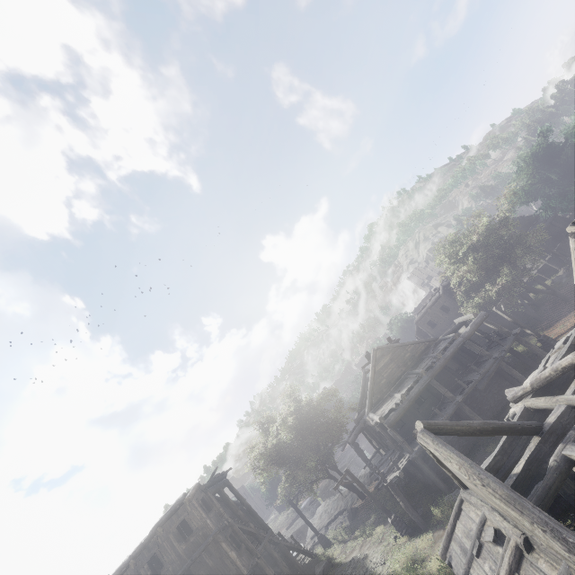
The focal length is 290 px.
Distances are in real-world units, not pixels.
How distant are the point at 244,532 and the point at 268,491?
50.5 m

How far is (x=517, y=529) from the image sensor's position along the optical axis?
754 cm

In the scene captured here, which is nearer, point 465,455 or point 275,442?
point 465,455

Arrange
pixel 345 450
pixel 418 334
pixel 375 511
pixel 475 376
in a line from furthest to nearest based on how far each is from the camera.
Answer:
pixel 345 450 → pixel 418 334 → pixel 375 511 → pixel 475 376

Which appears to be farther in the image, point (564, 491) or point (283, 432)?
point (283, 432)

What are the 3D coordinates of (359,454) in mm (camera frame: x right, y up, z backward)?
(6199, -14284, -24641)

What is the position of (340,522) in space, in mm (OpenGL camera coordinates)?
(5350, -23916, -29266)

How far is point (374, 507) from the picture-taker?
79.6 feet

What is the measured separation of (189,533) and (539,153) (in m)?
50.1

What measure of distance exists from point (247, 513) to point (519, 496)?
94.2 ft

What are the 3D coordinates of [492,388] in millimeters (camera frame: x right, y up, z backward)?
(15218, -7493, -21312)

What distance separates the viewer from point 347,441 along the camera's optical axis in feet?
85.7

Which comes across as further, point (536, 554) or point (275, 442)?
point (275, 442)

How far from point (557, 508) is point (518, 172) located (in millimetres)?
37650

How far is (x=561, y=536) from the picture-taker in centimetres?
523

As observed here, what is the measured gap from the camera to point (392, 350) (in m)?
23.9

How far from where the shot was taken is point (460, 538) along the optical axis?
10.3m

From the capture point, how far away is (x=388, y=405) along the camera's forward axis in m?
20.6

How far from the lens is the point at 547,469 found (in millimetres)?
8273

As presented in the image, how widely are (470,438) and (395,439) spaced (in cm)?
566

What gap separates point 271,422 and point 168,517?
15.2m

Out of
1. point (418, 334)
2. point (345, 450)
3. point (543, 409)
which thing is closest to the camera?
point (543, 409)

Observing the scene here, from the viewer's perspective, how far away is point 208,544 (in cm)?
1730
